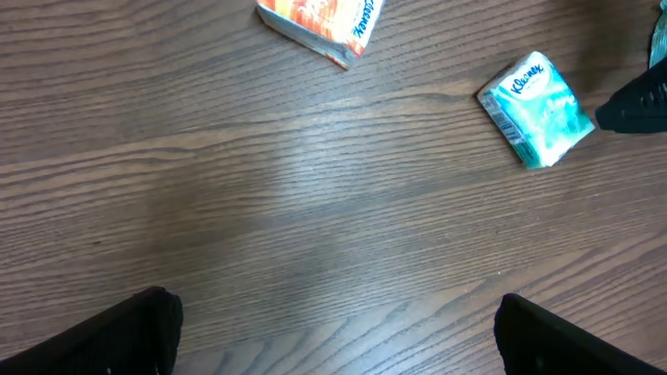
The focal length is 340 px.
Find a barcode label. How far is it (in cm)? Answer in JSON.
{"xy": [505, 124], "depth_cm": 25.6}
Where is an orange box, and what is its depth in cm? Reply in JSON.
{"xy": [329, 25], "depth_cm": 21.6}
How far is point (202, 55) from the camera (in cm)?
23.3
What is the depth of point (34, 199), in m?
0.222
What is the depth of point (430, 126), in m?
0.263
